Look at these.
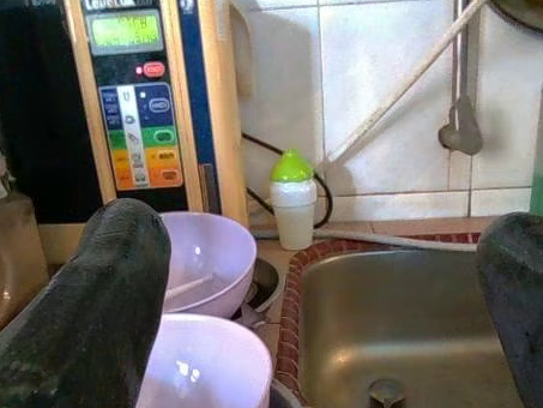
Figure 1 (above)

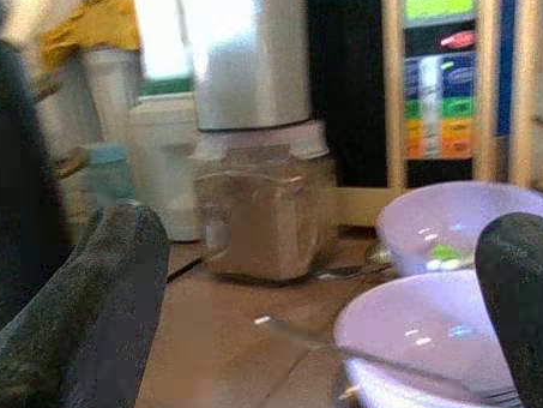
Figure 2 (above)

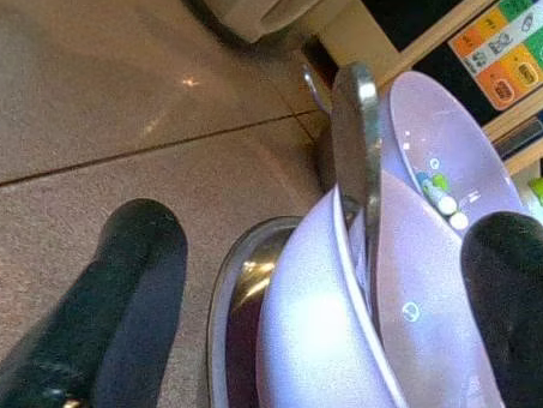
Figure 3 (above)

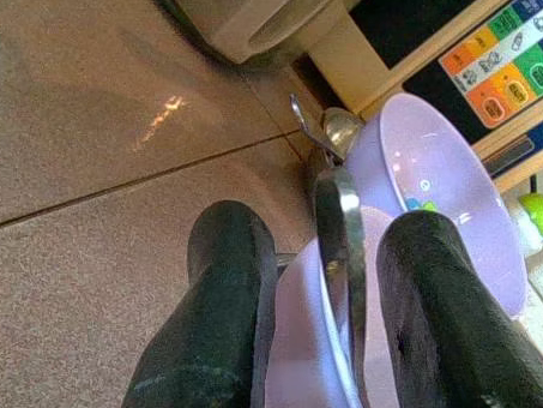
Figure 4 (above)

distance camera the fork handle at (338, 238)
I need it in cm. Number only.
10.7
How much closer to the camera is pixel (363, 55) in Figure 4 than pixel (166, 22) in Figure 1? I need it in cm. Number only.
7.2
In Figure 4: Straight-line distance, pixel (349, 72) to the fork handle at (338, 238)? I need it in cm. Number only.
30.2
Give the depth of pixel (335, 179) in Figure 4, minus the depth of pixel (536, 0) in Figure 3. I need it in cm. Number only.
-22.5
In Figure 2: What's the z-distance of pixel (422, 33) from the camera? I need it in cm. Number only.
46.6
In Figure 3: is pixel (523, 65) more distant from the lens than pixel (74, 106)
Yes
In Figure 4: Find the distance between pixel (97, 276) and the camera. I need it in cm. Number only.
15.0
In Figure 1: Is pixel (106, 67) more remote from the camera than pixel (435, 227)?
No
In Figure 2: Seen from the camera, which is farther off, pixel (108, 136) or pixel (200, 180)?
pixel (108, 136)
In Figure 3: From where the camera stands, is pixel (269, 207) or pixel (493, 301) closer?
pixel (493, 301)
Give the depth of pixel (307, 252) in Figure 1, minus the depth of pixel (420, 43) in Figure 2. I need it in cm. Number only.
9.2
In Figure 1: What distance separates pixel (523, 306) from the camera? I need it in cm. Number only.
8.1
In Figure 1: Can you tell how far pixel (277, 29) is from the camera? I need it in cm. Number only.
60.5
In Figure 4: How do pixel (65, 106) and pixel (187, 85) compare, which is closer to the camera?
pixel (65, 106)
